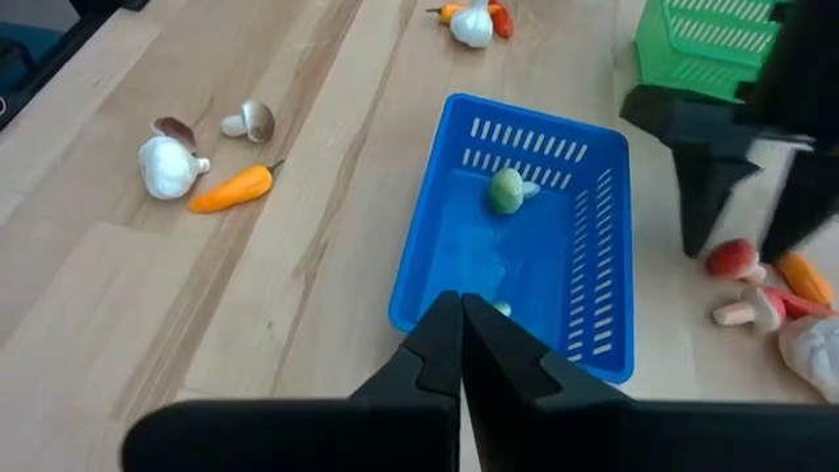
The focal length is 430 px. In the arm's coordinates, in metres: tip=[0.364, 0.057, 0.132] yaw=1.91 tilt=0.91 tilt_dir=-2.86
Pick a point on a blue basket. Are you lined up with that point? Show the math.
Blue basket: at (540, 260)
Going straight down, the gripper lands at: (422, 410)
Offset right in the image ≈ 0.076 m
Offset up in the image ≈ 0.091 m
Image right, in the arm's axes = (cos(yaw), sin(yaw)) = (cos(1.91), sin(1.91)) = (-0.333, 0.943)
Image up, in the arm's axes = (-sin(yaw), cos(yaw)) = (-0.943, -0.333)
Move = offset right · image right + offset up · image up = 0.076 · (-0.333, 0.943) + 0.091 · (-0.943, -0.333) = (-0.111, 0.041) m
Goal = tip + move = (0.364, 0.057) + (-0.111, 0.041) = (0.253, 0.098) m
Length of the move = √((-0.111)² + 0.041²) = 0.118 m
Lined up (within 0.02 m)? 0.118 ≥ 0.02, so no
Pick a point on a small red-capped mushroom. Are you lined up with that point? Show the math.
Small red-capped mushroom: at (758, 308)
Going straight down, the gripper lands at: (422, 410)
Offset right in the image ≈ 0.203 m
Offset up in the image ≈ 0.058 m
Image right, in the arm's axes = (cos(yaw), sin(yaw)) = (cos(1.91), sin(1.91)) = (-0.333, 0.943)
Image up, in the arm's axes = (-sin(yaw), cos(yaw)) = (-0.943, -0.333)
Move = offset right · image right + offset up · image up = 0.203 · (-0.333, 0.943) + 0.058 · (-0.943, -0.333) = (-0.122, 0.172) m
Goal = tip + move = (0.364, 0.057) + (-0.122, 0.172) = (0.242, 0.229) m
Length of the move = √((-0.122)² + 0.172²) = 0.211 m
Lined up (within 0.02 m)? 0.211 ≥ 0.02, so no
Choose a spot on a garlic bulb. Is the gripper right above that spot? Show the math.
Garlic bulb: at (469, 25)
Going straight down, the gripper lands at: (422, 410)
Offset right in the image ≈ 0.037 m
Offset up in the image ≈ 0.293 m
Image right, in the arm's axes = (cos(yaw), sin(yaw)) = (cos(1.91), sin(1.91)) = (-0.333, 0.943)
Image up, in the arm's axes = (-sin(yaw), cos(yaw)) = (-0.943, -0.333)
Move = offset right · image right + offset up · image up = 0.037 · (-0.333, 0.943) + 0.293 · (-0.943, -0.333) = (-0.289, -0.063) m
Goal = tip + move = (0.364, 0.057) + (-0.289, -0.063) = (0.075, -0.006) m
Length of the move = √((-0.289)² + (-0.063)²) = 0.296 m
Lined up (within 0.02 m)? 0.296 ≥ 0.02, so no
